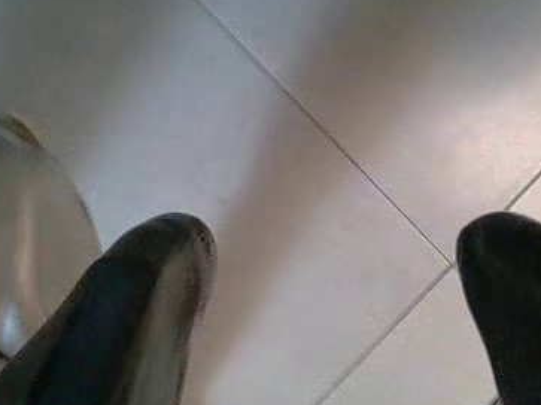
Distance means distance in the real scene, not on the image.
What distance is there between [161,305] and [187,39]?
488mm

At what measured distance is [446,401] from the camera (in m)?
0.54

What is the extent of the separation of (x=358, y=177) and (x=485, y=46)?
0.17 meters

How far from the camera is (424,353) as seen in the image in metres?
0.54

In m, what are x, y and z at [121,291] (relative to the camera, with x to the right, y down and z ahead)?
(-0.018, 0.010, 0.072)

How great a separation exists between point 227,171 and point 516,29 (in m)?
0.29

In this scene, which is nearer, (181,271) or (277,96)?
(181,271)

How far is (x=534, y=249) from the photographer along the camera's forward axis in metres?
0.08

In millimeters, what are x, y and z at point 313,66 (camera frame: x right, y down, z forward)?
(39, -123, 536)

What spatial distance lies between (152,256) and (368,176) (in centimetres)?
46.8

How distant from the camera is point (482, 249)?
3.75 inches

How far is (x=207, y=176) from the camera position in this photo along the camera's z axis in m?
0.54

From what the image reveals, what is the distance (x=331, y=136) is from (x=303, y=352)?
0.19m

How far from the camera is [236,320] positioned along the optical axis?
1.767ft

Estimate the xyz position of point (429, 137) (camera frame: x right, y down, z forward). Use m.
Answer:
(0.144, -0.059, 0.538)

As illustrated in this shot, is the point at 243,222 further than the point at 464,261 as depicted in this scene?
Yes

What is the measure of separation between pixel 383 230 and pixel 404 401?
0.502 feet

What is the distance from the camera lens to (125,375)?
2.52 inches

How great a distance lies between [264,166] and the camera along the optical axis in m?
0.54

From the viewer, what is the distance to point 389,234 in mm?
535

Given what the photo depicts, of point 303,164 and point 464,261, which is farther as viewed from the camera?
point 303,164
